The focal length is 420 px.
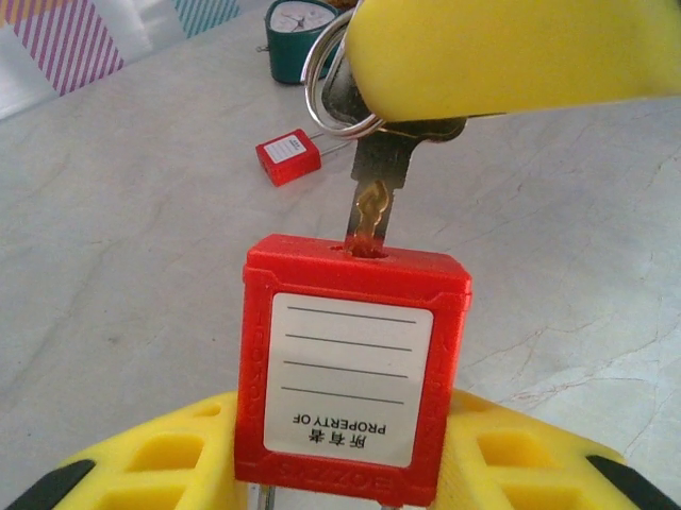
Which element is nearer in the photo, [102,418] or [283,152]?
[102,418]

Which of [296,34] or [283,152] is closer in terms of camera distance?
[283,152]

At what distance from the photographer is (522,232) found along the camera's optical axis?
307 mm

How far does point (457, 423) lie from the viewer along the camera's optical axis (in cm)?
7.3

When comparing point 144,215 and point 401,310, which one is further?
point 144,215

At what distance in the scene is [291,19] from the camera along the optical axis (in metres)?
0.43

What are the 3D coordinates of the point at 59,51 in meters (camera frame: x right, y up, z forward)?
(-0.314, 0.234, 0.471)

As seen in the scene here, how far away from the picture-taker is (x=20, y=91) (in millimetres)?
468

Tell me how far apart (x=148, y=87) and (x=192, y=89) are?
57 millimetres

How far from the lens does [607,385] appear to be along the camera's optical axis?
237 mm

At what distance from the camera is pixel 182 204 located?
0.36m

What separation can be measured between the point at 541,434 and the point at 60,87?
0.60m

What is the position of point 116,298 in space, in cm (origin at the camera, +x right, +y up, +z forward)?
(-16.1, -3.1, 30.7)

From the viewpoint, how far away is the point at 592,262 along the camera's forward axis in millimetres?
286

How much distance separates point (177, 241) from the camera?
1.095ft

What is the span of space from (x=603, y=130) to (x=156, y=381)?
412 mm

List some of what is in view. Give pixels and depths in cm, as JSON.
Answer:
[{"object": "key", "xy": [375, 197], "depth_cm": 7.6}, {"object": "lock", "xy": [354, 367], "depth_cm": 7.1}]

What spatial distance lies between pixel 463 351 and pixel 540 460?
199 mm
